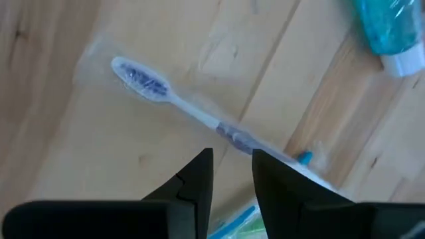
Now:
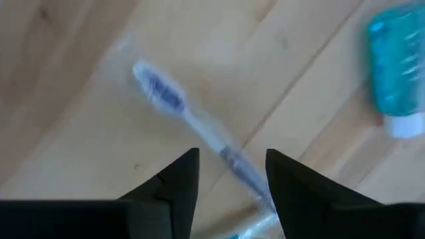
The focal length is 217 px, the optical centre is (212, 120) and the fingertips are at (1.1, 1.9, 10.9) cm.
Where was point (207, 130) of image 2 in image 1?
[198, 110]
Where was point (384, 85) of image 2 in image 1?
[374, 24]
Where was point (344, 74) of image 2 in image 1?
[328, 25]
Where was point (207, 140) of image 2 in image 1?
[201, 119]
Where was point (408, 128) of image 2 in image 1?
[413, 62]
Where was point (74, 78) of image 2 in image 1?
[61, 85]
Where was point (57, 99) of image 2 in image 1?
[52, 107]
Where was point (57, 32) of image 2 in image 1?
[35, 47]
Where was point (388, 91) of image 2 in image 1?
[380, 29]
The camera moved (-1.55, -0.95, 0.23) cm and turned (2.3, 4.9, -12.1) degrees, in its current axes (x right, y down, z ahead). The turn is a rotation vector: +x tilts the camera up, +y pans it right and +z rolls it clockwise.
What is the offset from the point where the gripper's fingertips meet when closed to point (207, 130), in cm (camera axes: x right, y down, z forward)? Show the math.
Match in image 1: (198, 110)
Lens distortion: small
With the camera's turn undone = (198, 110) rotated by (-2.3, -4.9, 12.1) degrees = (181, 114)
Disparity in x = 181 − 207 = -26 px
Pixels from centre = 181 − 212 = -31 px
Depth = (focal length × move right − pixels from centre × move ahead) ÷ disparity = (217 × (-1.55) − (-31) × 0.23) ÷ (-26) = (-336.35 − (-7.13)) ÷ (-26) = -329.22 ÷ (-26) = 12.7 cm
Right of the camera = (x − centre x) × depth ÷ focal length = (207 − 212) × 12.7 ÷ 217 = -0.3 cm
Down from the camera = (y − centre y) × depth ÷ focal length = (130 − 120) × 12.7 ÷ 217 = 0.6 cm
Offset = (right, down, depth) − fingertips = (-0.3, 0.6, 12.7) − (1.1, 1.9, 10.9) = (-1.4, -1.3, 1.8) cm
Between the fingers? no
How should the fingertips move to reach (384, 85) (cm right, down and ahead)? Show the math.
Match in image 1: (374, 24)
Lens distortion: small
With the camera's turn undone = (374, 24) rotated by (-2.3, -4.9, 12.1) degrees = (359, 71)
Disparity in x = 359 − 384 = -25 px
Pixels from centre = 359 − 212 = 147 px
Depth = (focal length × move right − pixels from centre × move ahead) ÷ disparity = (217 × (-1.55) − 147 × 0.23) ÷ (-25) = (-336.35 − 33.81) ÷ (-25) = -370.16 ÷ (-25) = 14.8 cm
Right of the camera ≈ 11.9 cm
Down from the camera ≈ -2.4 cm
Offset = (right, down, depth) − fingertips = (11.9, -2.4, 14.8) − (1.1, 1.9, 10.9) = (10.8, -4.3, 3.9) cm
Between the fingers? no
